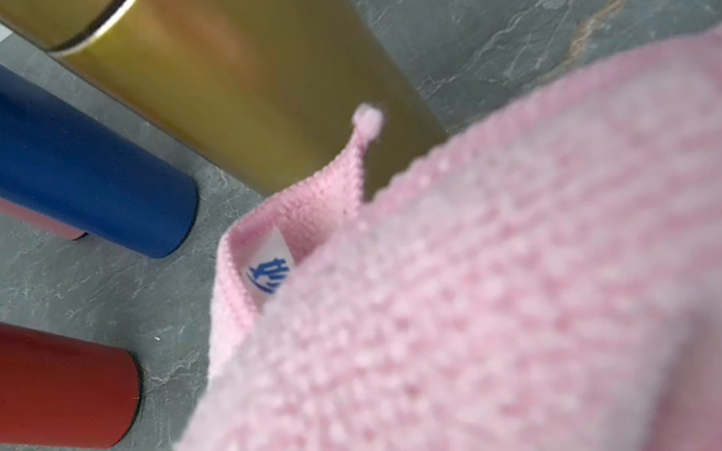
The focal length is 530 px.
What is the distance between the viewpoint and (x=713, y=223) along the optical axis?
0.173ft

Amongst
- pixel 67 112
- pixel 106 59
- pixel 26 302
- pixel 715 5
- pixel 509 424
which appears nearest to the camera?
pixel 509 424

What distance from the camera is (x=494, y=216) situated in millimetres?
52

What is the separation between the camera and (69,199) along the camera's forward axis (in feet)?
0.955

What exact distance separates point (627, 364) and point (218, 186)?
0.336 m

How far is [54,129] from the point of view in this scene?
274 mm

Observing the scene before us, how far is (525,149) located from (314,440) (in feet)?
0.110

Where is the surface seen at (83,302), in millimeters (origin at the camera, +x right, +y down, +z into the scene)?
(-227, 59, 399)

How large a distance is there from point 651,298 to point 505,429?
0.055 feet

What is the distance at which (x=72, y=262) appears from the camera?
0.425 metres

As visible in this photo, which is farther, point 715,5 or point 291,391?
point 715,5

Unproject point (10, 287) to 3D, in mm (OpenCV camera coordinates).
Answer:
(-340, 56, 466)

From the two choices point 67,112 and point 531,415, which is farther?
point 67,112

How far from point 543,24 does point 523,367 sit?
26.1cm

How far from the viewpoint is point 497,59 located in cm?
28.5

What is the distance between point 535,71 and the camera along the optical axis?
0.895 feet

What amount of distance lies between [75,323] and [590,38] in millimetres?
391

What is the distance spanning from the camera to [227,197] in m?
0.353

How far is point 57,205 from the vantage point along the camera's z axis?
0.954 ft

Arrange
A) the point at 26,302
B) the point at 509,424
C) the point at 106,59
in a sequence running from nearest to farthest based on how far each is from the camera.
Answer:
the point at 509,424
the point at 106,59
the point at 26,302

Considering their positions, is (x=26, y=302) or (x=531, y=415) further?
(x=26, y=302)

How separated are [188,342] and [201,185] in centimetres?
10.8

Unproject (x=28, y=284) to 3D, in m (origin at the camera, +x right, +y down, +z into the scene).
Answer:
(-0.311, 0.052, 0.451)
